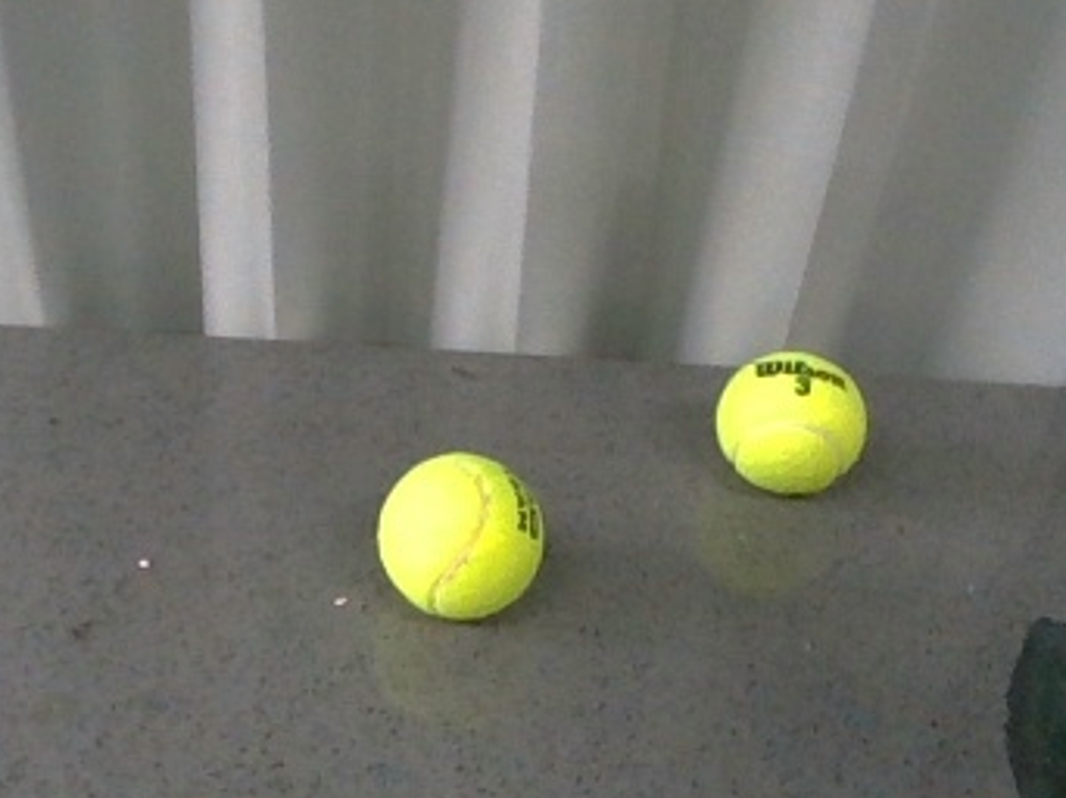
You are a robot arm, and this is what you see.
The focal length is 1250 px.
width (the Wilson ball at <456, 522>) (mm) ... 68
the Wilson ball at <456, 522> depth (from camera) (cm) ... 48.8
